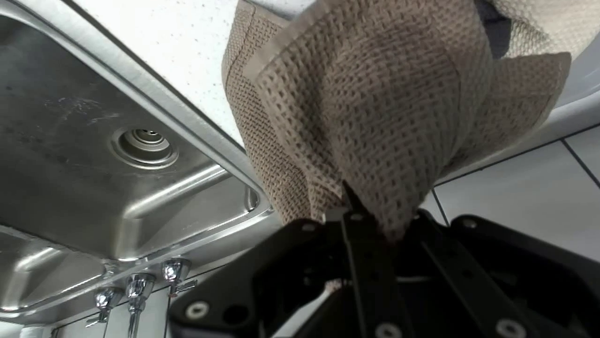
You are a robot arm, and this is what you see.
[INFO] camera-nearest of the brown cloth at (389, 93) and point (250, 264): Point (250, 264)
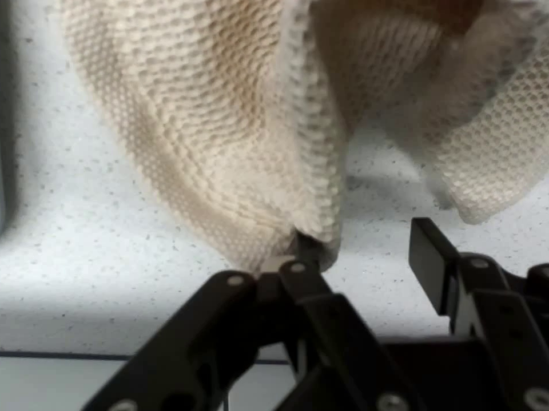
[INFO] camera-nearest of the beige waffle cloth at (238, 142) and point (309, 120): Point (309, 120)
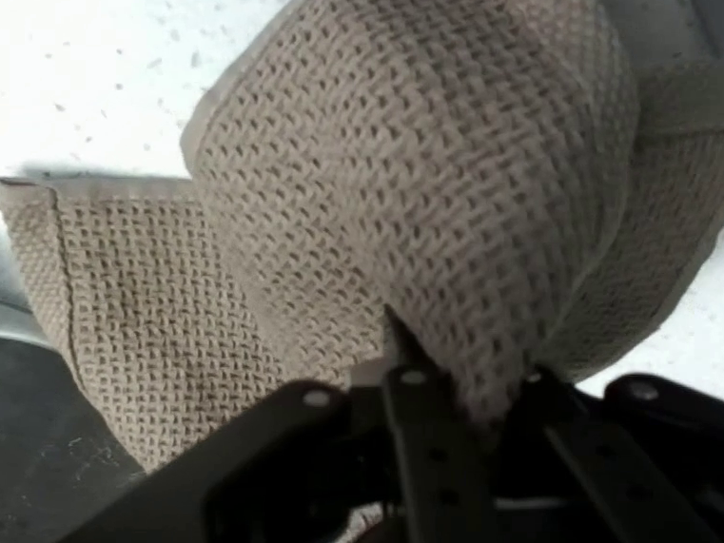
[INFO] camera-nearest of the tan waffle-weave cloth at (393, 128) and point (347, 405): Point (347, 405)
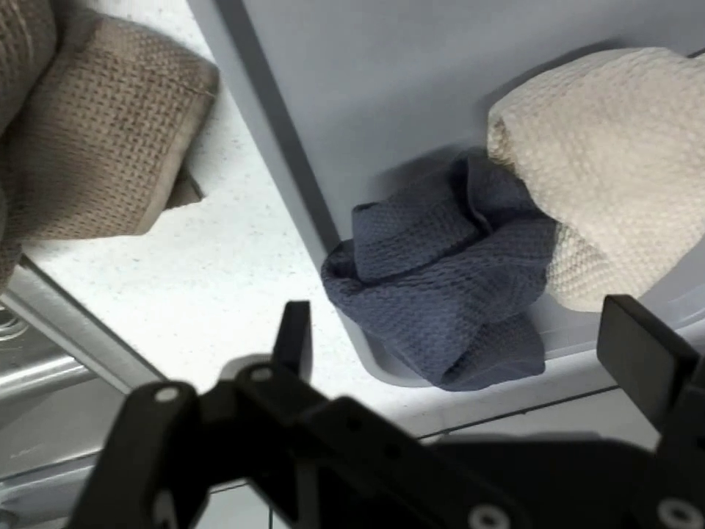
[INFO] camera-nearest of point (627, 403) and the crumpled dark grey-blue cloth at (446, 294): The crumpled dark grey-blue cloth at (446, 294)
